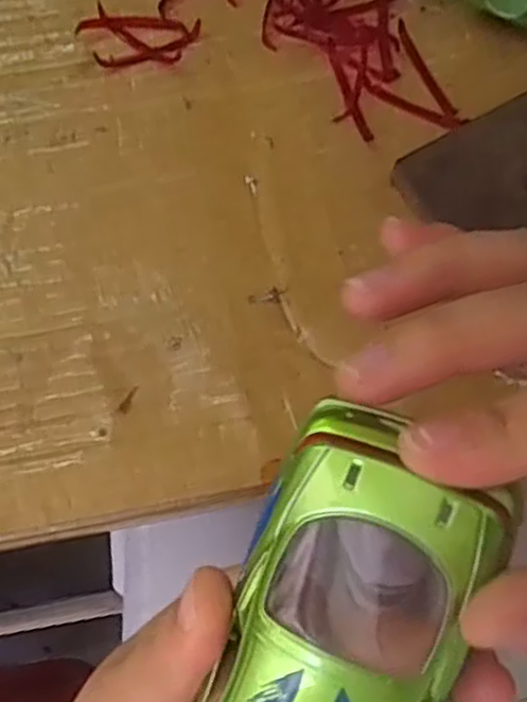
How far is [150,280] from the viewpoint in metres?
0.30

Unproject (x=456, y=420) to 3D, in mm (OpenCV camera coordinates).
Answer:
(36, 13, 149)

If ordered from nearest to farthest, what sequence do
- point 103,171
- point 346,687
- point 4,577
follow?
1. point 346,687
2. point 103,171
3. point 4,577

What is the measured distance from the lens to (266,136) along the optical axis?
32.0cm

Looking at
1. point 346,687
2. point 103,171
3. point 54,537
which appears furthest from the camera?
point 103,171

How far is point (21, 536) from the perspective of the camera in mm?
269

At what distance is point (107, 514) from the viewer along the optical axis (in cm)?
27.3

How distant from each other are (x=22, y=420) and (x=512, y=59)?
0.787 feet

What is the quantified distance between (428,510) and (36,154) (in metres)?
0.23

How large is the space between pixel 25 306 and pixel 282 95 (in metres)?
0.13

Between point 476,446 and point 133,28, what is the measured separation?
9.93 inches

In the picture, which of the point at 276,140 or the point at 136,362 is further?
the point at 276,140

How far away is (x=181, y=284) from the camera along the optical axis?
0.979 ft

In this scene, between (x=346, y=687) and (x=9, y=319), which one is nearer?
(x=346, y=687)

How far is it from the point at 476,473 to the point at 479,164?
7.64 inches

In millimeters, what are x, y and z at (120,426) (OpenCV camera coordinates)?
(-51, 28, 279)

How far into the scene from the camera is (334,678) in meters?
0.15

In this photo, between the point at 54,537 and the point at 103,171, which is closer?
the point at 54,537

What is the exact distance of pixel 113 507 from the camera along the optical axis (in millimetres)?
273

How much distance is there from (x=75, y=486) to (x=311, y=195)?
0.466 feet

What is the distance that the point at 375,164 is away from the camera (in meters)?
0.32

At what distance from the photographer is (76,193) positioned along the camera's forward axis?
1.007 ft

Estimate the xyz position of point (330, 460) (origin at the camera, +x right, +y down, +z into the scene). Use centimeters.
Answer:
(1.3, 2.2, 15.4)
